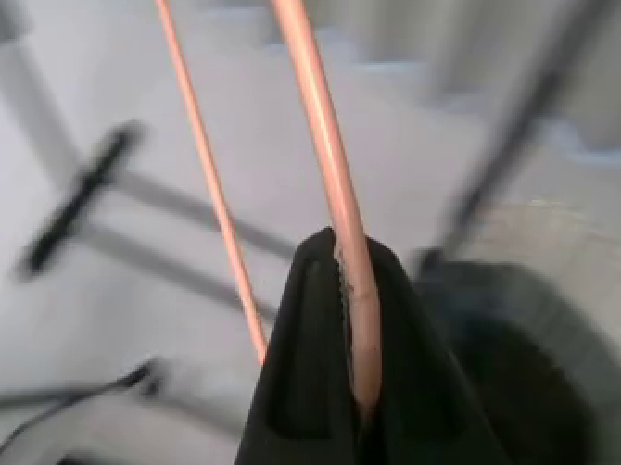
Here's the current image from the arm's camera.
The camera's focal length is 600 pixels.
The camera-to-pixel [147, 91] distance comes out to 143 cm.
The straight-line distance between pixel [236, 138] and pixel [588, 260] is 82 cm.
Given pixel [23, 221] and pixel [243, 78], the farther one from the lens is pixel [243, 78].
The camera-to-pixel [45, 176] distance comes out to 130 cm.
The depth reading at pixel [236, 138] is 139 cm.
